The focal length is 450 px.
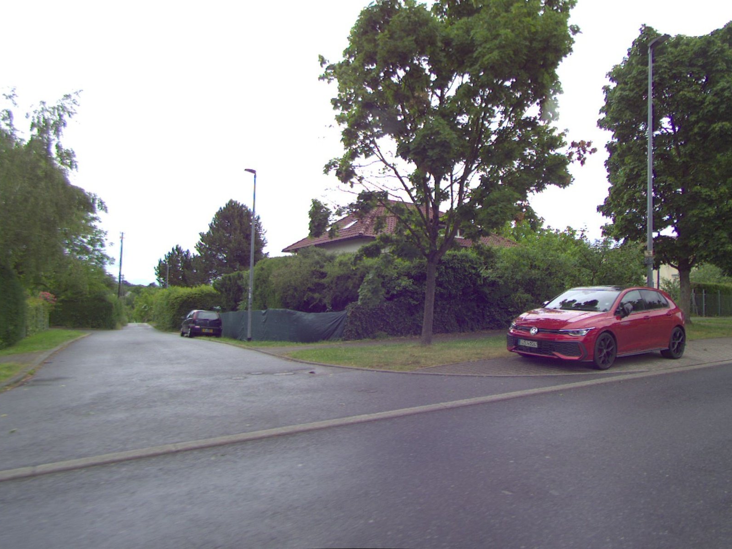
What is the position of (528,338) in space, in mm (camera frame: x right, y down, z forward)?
(2965, 1122, 8224)

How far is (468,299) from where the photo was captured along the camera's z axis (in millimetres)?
17111

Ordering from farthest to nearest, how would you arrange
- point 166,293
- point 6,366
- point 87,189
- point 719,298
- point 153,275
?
point 153,275 → point 166,293 → point 719,298 → point 87,189 → point 6,366

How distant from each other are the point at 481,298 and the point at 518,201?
8.19 metres

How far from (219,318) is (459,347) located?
1599 centimetres

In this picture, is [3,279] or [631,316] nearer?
[631,316]

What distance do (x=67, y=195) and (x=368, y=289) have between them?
449 inches

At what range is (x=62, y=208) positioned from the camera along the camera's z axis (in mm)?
14691

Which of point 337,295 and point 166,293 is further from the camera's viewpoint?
point 166,293

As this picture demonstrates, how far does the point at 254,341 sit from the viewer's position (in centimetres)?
1398

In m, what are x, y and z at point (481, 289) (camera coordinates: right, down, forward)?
(4.39, 0.56, 17.24)

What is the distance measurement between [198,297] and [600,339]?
102ft

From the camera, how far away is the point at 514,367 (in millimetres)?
7969

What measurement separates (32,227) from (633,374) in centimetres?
1684

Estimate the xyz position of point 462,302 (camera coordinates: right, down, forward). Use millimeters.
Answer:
(3657, 1023, 17113)

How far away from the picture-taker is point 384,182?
10492mm

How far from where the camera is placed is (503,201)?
336 inches

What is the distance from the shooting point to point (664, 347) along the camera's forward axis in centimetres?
928

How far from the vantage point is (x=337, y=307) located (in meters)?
17.6

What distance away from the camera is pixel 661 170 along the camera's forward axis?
1609 cm

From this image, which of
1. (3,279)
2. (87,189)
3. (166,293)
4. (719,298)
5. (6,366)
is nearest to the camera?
(6,366)

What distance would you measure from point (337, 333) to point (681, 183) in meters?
13.7

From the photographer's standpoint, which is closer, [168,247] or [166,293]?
[166,293]
